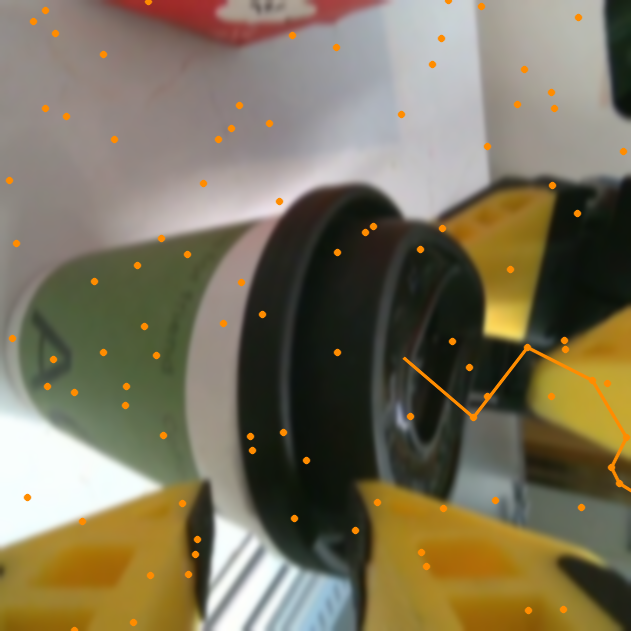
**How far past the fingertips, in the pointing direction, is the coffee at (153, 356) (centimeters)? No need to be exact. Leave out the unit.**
2

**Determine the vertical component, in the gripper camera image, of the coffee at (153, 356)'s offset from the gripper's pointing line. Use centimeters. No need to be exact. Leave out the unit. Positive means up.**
2

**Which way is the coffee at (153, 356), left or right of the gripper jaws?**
left

